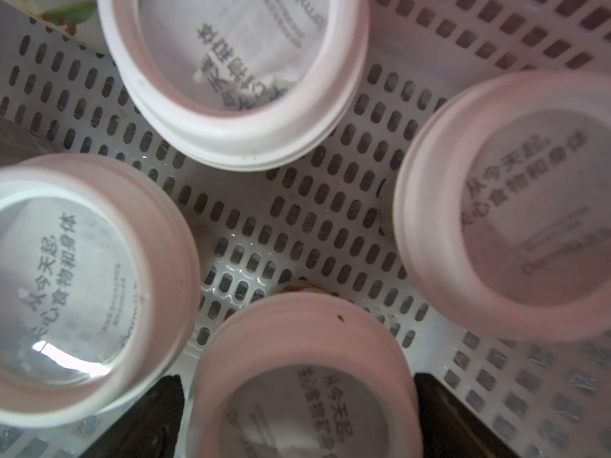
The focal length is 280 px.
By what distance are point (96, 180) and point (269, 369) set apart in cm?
6.4

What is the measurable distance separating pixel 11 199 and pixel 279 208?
0.338 feet

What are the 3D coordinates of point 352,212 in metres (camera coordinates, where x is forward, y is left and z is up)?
(0.157, -0.025, 0.009)

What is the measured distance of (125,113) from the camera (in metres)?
0.14

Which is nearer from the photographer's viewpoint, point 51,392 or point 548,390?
point 51,392

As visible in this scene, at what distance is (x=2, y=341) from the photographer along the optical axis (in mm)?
74

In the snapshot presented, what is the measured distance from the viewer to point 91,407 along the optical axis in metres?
0.07

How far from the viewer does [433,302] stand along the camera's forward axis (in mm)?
86

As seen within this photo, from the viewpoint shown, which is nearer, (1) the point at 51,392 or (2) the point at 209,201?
(1) the point at 51,392

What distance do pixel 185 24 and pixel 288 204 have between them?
88 millimetres

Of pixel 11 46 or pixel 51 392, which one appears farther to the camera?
pixel 11 46

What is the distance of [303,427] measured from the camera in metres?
0.08

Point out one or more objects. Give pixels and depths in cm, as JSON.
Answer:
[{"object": "yogurt cup", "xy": [309, 400], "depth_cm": 8.0}]

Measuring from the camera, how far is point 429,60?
5.75 inches

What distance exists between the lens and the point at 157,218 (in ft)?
0.25

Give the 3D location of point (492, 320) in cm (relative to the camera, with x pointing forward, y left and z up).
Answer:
(7.7, -5.0, -2.3)

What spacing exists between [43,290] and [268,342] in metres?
0.07

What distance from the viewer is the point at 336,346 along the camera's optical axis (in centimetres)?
7.1
